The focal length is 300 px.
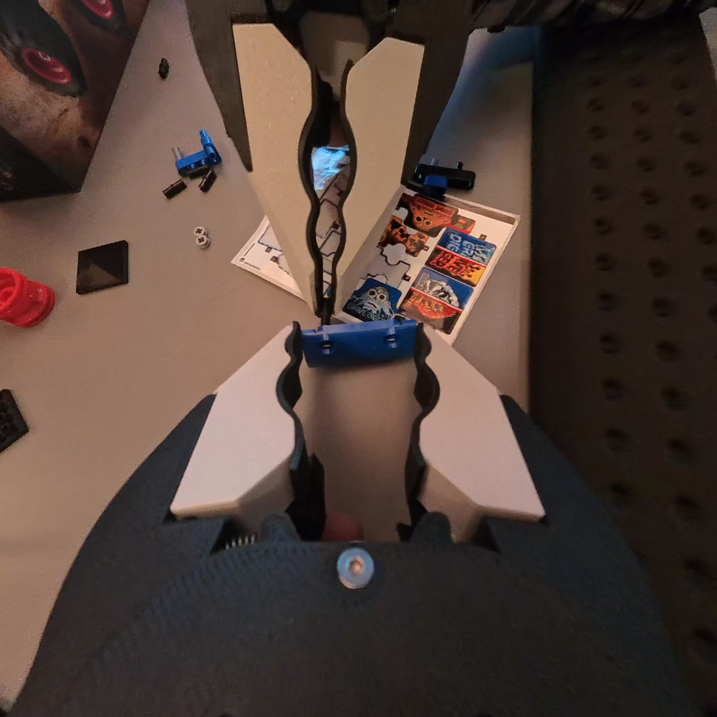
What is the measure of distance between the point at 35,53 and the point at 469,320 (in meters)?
0.316

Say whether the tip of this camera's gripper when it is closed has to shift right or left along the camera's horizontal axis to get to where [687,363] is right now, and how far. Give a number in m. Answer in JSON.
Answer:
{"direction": "right", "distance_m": 0.144}

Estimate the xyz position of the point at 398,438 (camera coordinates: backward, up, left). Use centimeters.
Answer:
(-15.2, -4.0, -2.0)

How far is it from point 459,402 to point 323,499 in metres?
0.093

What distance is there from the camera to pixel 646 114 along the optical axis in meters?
0.173

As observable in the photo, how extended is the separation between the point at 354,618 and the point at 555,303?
0.529 feet

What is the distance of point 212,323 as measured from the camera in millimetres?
180

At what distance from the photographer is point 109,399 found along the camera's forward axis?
17.1 centimetres

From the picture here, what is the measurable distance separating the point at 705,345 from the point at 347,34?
19.5cm

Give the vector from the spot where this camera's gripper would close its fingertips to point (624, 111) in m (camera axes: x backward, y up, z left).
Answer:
(-0.023, 0.128, -0.155)

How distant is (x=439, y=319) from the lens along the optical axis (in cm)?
16.7

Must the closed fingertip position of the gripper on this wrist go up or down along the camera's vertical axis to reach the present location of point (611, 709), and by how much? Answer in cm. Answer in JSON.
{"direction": "down", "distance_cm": 5.8}

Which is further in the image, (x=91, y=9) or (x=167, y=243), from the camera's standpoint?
(x=91, y=9)

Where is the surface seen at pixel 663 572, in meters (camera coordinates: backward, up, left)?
(-0.111, -0.079, -0.112)

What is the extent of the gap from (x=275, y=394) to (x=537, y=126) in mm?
235

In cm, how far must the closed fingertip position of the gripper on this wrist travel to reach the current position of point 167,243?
14.9

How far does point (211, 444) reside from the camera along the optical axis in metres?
0.075

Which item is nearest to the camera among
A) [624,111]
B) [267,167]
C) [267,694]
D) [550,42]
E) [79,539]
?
[267,694]

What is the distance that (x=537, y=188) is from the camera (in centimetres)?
18.2

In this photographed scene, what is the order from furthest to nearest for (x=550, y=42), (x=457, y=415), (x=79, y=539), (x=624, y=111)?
(x=550, y=42) > (x=624, y=111) > (x=79, y=539) > (x=457, y=415)

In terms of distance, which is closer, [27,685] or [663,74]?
[27,685]

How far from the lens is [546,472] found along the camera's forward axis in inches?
2.69

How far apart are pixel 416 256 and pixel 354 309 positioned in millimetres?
50

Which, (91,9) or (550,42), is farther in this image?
(91,9)

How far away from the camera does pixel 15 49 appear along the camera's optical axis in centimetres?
18.0

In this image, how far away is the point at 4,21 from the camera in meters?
0.175

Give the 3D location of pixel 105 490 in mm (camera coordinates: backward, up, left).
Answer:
(-156, -68, 131)
